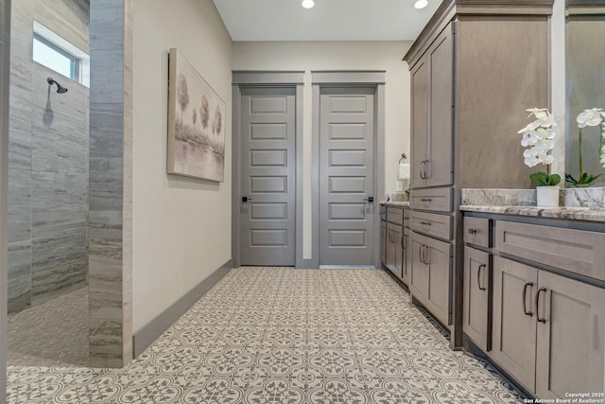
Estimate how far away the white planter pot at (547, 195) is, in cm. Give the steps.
Edges: (536, 196), (559, 196)
Physical size ≈ 13.1 cm
Size in the image = 559 - 536 = 23 px
Focal length ≈ 290 px
Distance from the camera = focal length · physical size / size in the image = 290 · 13.1 / 23 = 165.2 cm
